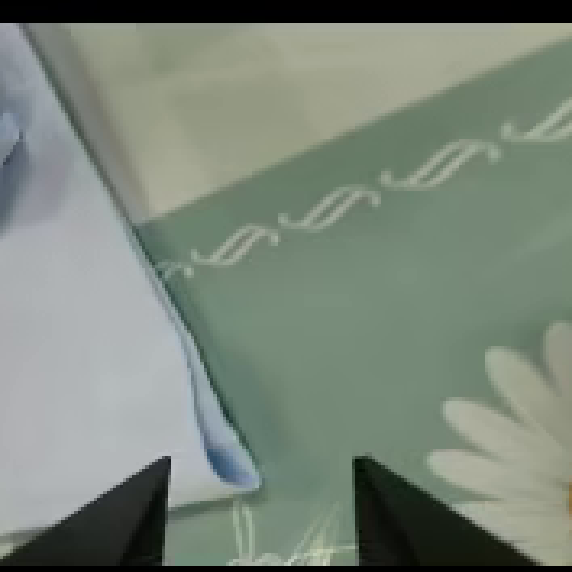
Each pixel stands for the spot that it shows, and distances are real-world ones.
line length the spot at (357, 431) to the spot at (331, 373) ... 2.3 cm
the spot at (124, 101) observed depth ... 25.1 cm
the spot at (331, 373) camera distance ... 25.2 cm
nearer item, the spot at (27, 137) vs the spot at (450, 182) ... the spot at (450, 182)
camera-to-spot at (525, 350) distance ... 22.7 cm
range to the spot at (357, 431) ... 25.7 cm
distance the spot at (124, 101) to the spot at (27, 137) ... 4.2 cm
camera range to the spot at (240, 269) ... 25.3 cm
